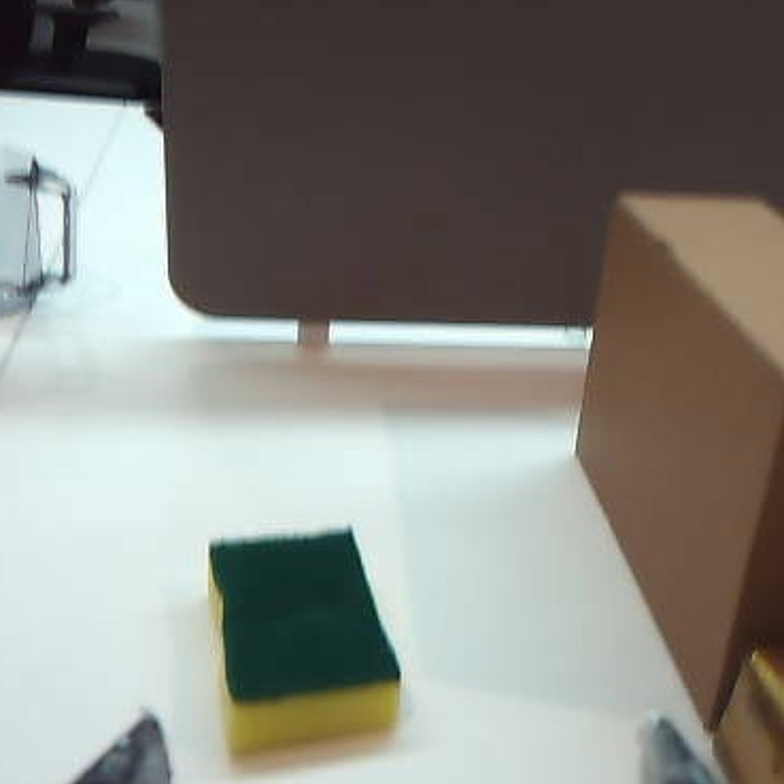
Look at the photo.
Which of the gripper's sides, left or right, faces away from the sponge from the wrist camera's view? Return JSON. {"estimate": "right"}
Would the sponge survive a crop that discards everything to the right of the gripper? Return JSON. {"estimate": "yes"}
